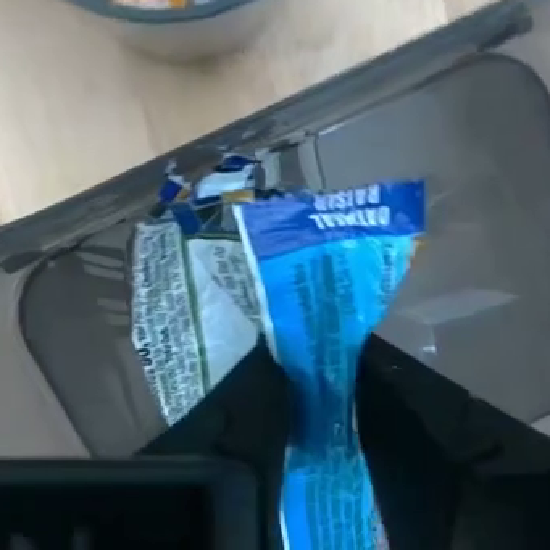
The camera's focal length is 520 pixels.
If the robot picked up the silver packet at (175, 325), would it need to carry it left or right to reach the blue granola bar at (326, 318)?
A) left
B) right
B) right
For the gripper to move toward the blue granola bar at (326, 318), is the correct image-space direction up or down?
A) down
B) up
B) up
